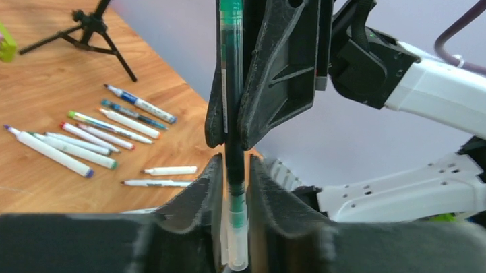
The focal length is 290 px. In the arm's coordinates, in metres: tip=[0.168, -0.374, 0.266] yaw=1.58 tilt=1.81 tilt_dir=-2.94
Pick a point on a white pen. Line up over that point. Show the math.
White pen: at (112, 115)
Where the gripper would land: (237, 162)
Error right in the picture: about -0.070 m
Error up in the picture: about 0.279 m
Picture right, in the arm's axes = (cos(yaw), sin(yaw)) = (cos(1.58), sin(1.58)) = (-0.009, 1.000)
Picture up, in the arm's axes = (-sin(yaw), cos(yaw)) = (-1.000, -0.009)
Move = error right * picture right + error up * picture up = -0.070 * (-0.009, 1.000) + 0.279 * (-1.000, -0.009) = (-0.278, -0.073) m
Target = tip + move = (0.168, -0.374) + (-0.278, -0.073) = (-0.110, -0.447) m
Length of the move = sqrt((-0.278)^2 + (-0.073)^2) = 0.287 m
Lined up already (within 0.02 m)? 0.287 >= 0.02, so no
